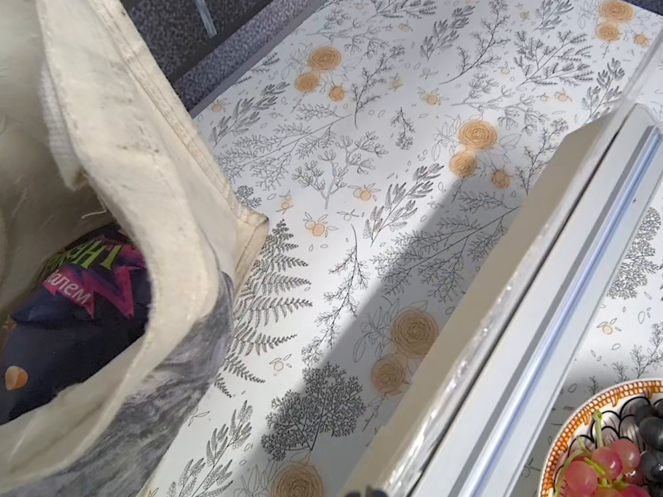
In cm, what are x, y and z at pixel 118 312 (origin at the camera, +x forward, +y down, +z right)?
(29.2, 3.9, -13.6)

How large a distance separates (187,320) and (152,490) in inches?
10.40

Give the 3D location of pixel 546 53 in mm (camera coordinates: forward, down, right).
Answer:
(503, -213, 253)

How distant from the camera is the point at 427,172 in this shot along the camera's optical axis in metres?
0.44

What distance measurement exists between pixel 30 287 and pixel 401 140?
35.3 cm

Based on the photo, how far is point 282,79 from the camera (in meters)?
0.52

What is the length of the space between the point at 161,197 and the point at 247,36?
47.4cm

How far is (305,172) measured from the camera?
45.5 cm

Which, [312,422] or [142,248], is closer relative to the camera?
[142,248]

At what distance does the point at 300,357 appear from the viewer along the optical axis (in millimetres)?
367

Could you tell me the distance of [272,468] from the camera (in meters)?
0.33

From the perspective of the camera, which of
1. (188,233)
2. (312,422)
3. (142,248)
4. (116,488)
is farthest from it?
(312,422)

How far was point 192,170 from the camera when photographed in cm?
29.7

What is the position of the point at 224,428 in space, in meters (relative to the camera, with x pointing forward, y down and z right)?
(0.347, 0.133, -0.083)

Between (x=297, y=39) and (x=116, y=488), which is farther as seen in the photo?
(x=297, y=39)

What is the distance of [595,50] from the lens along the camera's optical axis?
498 millimetres

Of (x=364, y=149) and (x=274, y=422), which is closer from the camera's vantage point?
(x=274, y=422)

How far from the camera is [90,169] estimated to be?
0.13m

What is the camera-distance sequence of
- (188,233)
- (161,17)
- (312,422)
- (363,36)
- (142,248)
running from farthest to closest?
(363,36) > (161,17) > (312,422) > (188,233) > (142,248)

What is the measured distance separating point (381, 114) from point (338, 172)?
0.09 m

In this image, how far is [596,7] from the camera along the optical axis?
531 millimetres

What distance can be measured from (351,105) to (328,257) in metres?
0.18

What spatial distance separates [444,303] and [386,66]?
0.930 ft
